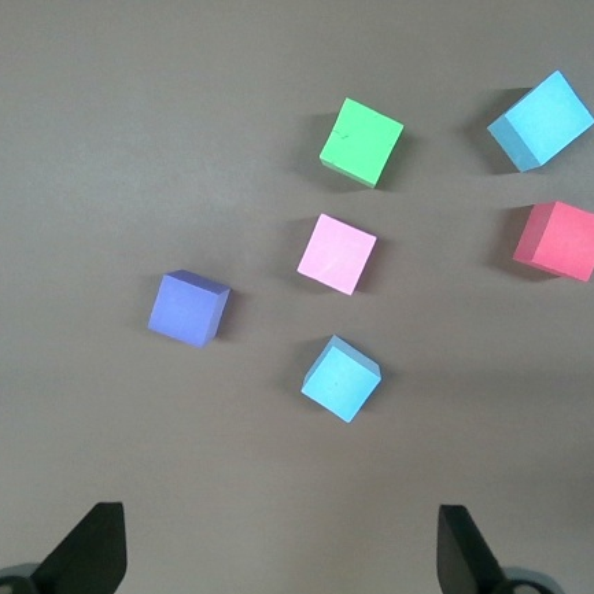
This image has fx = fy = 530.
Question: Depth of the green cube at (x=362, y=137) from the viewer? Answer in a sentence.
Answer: The z-distance from the camera to the green cube at (x=362, y=137) is 19.6 inches.

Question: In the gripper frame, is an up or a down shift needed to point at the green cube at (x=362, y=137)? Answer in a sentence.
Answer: In the tool frame, the vertical direction toward the green cube at (x=362, y=137) is up.

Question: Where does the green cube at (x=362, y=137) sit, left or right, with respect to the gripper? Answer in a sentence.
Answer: From the hand's current position, the green cube at (x=362, y=137) is to the right.

